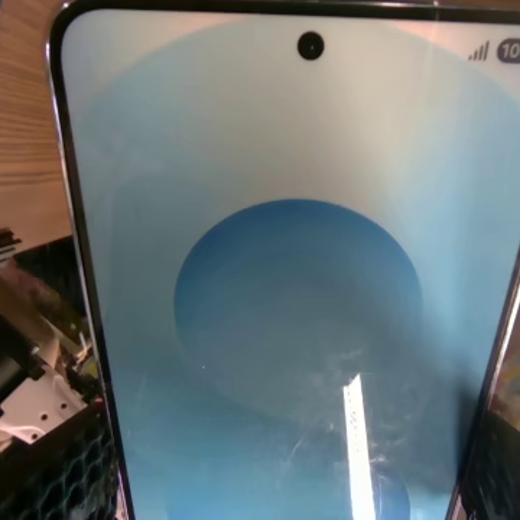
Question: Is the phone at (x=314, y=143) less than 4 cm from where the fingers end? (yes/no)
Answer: No.

